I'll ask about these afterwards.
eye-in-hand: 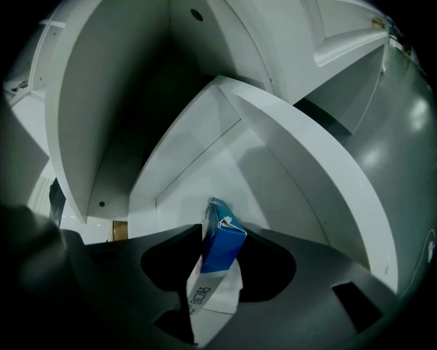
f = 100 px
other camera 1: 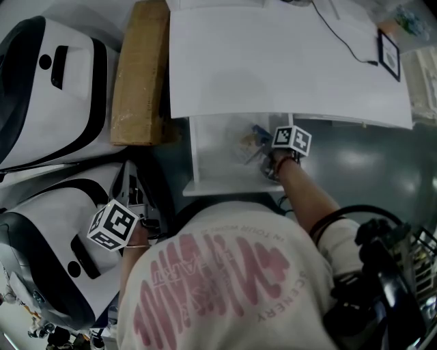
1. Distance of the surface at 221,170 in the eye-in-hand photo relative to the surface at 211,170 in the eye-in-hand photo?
0.8in.
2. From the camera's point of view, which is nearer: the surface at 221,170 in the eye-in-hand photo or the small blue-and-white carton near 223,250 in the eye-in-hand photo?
The small blue-and-white carton near 223,250 in the eye-in-hand photo.
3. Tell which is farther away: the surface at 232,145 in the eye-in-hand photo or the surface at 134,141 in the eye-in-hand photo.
The surface at 134,141 in the eye-in-hand photo.
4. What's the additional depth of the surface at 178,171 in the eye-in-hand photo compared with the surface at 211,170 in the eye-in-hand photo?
1.8in.
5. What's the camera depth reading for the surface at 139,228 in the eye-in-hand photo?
7.9in.
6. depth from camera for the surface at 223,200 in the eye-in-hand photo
5.9in.
